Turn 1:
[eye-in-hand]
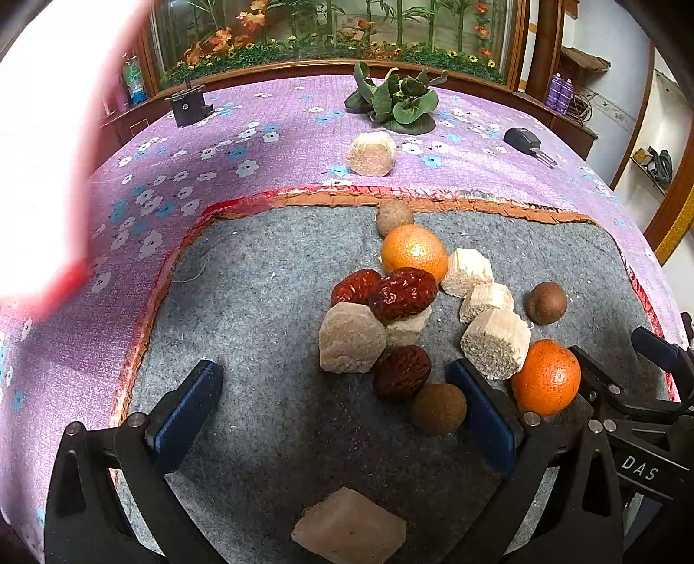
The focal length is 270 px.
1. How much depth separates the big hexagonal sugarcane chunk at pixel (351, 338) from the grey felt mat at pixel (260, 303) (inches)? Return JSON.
{"result_in": 1.3}
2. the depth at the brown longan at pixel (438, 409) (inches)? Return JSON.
{"result_in": 3.2}
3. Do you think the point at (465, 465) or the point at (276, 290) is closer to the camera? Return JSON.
{"result": "point at (465, 465)"}
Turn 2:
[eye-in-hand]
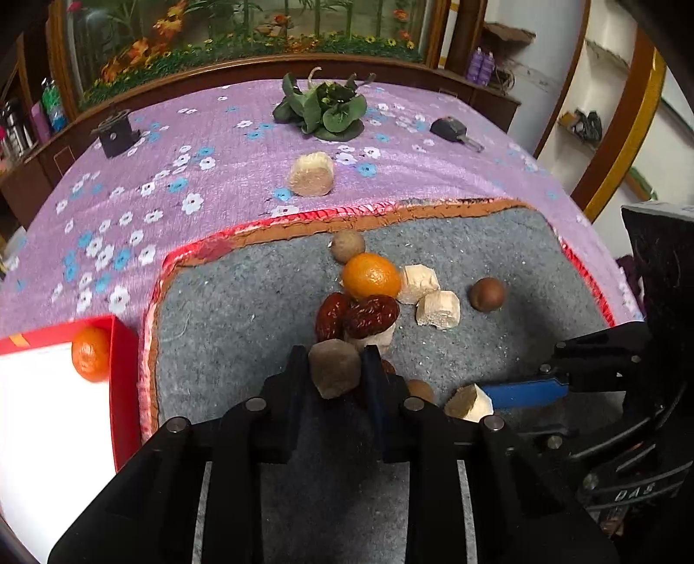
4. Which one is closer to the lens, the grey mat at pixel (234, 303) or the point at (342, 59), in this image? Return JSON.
{"result": "grey mat at pixel (234, 303)"}
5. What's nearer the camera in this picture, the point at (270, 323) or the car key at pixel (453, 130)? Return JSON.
{"result": "point at (270, 323)"}
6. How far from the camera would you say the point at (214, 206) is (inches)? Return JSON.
{"result_in": 8.4}
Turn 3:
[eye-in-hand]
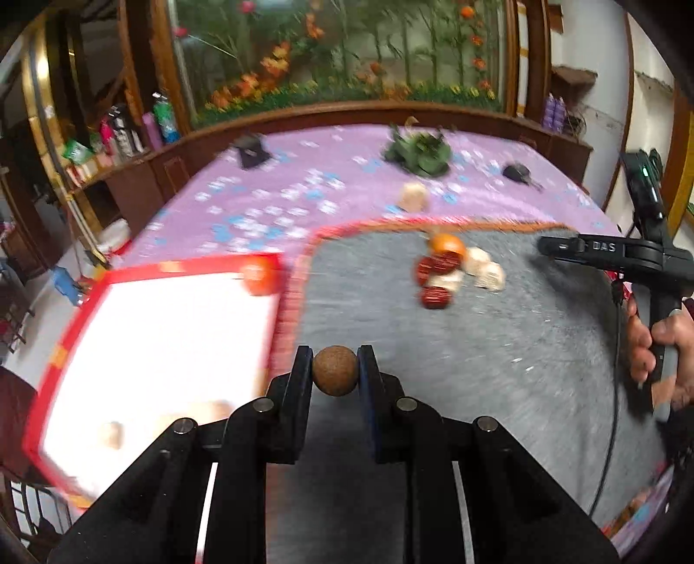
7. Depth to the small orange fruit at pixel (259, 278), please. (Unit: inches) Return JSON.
{"result_in": 9.0}
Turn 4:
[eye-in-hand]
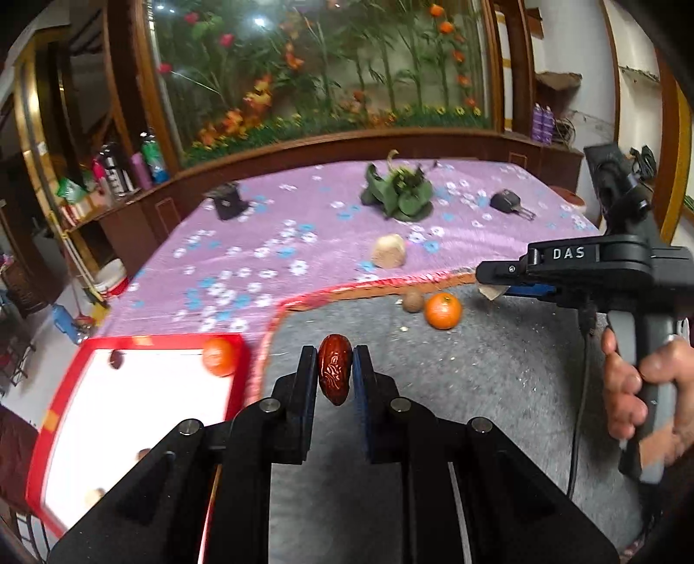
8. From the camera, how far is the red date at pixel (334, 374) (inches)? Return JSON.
{"result_in": 4.2}
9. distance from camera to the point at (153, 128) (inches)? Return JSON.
{"result_in": 40.3}
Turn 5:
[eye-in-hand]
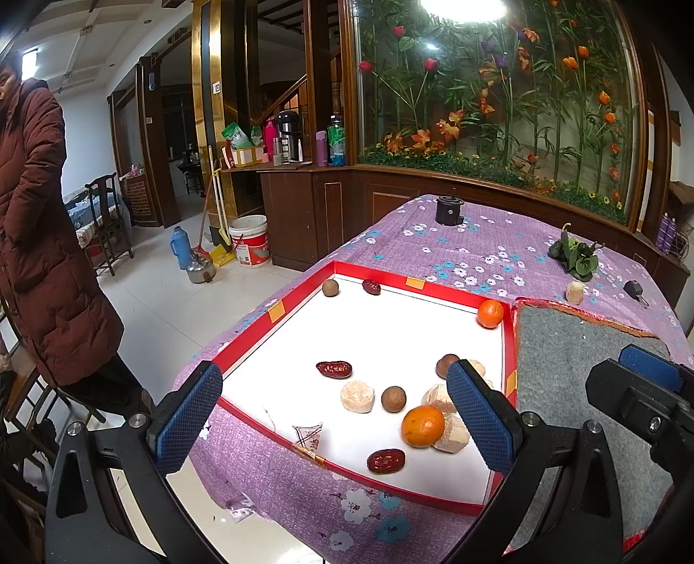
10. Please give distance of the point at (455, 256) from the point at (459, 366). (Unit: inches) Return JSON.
{"result_in": 16.3}
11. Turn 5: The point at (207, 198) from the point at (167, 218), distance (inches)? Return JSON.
{"result_in": 69.7}
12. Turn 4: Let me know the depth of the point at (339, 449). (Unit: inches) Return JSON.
{"result_in": 6.3}
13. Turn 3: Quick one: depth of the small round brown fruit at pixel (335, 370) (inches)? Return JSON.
{"result_in": 4.2}
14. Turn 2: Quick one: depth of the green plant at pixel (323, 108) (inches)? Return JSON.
{"result_in": 11.4}
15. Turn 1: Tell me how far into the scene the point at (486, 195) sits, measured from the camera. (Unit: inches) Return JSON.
{"result_in": 6.9}
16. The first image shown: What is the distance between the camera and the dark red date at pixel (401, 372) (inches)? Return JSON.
{"result_in": 3.7}
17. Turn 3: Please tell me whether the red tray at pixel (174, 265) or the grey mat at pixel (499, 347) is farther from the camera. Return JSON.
{"result": "red tray"}
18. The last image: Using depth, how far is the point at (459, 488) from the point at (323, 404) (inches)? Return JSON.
{"result_in": 5.4}
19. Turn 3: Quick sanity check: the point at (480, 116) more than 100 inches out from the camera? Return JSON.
{"result": false}
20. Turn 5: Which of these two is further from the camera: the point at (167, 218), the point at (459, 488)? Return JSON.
{"result": "point at (167, 218)"}
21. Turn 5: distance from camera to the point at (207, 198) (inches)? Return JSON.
{"result_in": 79.6}
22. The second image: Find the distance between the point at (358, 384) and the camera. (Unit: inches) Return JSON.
{"result_in": 4.7}
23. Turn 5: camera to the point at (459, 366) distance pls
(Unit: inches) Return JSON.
{"result_in": 3.8}
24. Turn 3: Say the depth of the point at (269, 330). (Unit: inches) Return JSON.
{"result_in": 8.1}
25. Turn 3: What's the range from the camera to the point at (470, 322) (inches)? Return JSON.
{"result_in": 7.8}
